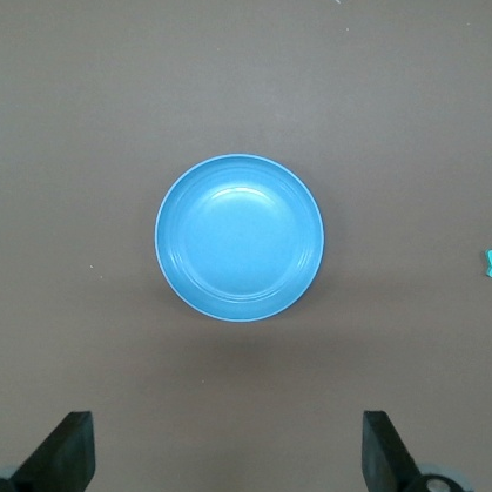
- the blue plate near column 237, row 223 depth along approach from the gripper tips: 38.9 centimetres
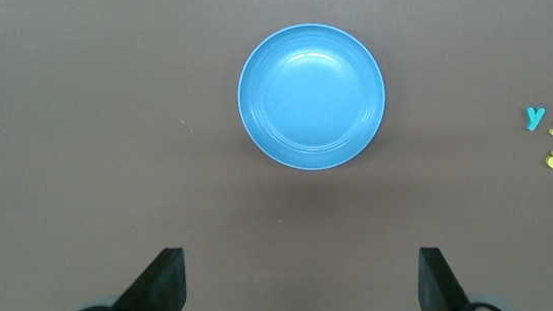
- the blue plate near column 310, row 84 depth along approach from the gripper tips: 38.9 centimetres
